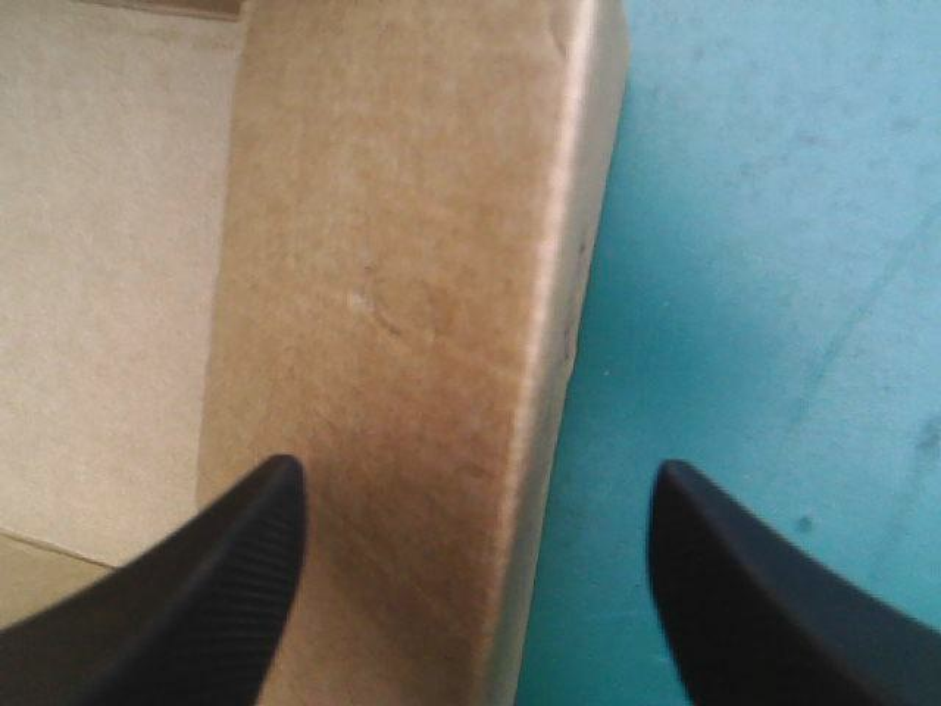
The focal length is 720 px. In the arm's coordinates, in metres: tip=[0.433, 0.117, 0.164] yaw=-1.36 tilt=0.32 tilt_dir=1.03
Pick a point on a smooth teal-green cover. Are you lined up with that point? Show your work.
Smooth teal-green cover: at (762, 319)
Going straight down, the gripper lands at: (543, 393)
Offset right in the image ~ 0.055 m
Offset up in the image ~ 0.024 m
Image right, in the arm's axes = (cos(yaw), sin(yaw)) = (cos(-1.36), sin(-1.36)) = (0.209, -0.978)
Image up, in the arm's axes = (-sin(yaw), cos(yaw)) = (0.978, 0.209)
Move = offset right * image right + offset up * image up = 0.055 * (0.209, -0.978) + 0.024 * (0.978, 0.209) = (0.035, -0.049) m
Goal = tip + move = (0.433, 0.117) + (0.035, -0.049) = (0.468, 0.068) m
Length of the move = sqrt(0.035**2 + (-0.049)**2) = 0.060 m
Lined up (within 0.02 m)? 0.060 >= 0.02, so no
